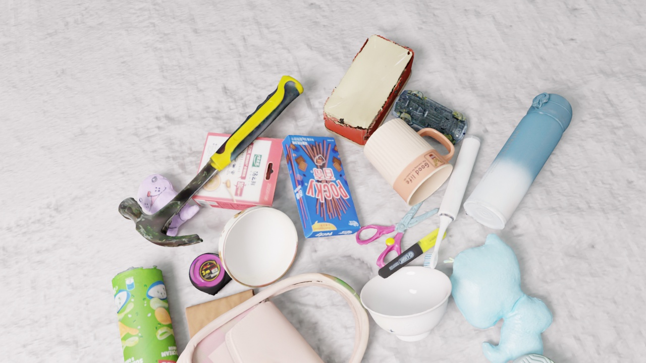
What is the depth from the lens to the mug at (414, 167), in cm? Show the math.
Edges: (384, 123), (440, 186)
Physical size parallel to the image plane ≈ 12.5 cm
Size in the image = sqrt((440 - 384)^2 + (186 - 123)^2) = 84 px
Focal length ≈ 460 px
Depth = focal length * physical size / size in the image = 460 * 12.5 / 84 = 68.5 cm
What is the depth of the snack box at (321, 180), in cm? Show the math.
Edges: (308, 135), (333, 235)
Physical size parallel to the image plane ≈ 15.3 cm
Size in the image = sqrt((333 - 308)^2 + (235 - 135)^2) = 103 px
Depth = focal length * physical size / size in the image = 460 * 15.3 / 103 = 68.3 cm
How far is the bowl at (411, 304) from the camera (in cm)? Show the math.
Edges: (359, 295), (450, 294)
Physical size parallel to the image plane ≈ 11.9 cm
Size in the image = sqrt((450 - 359)^2 + (295 - 294)^2) = 91 px
Depth = focal length * physical size / size in the image = 460 * 11.9 / 91 = 60.2 cm
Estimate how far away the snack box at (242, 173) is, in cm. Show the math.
Edges: (198, 169), (279, 169)
Physical size parallel to the image plane ≈ 12.6 cm
Size in the image = 279 - 198 = 81 px
Depth = focal length * physical size / size in the image = 460 * 12.6 / 81 = 71.6 cm
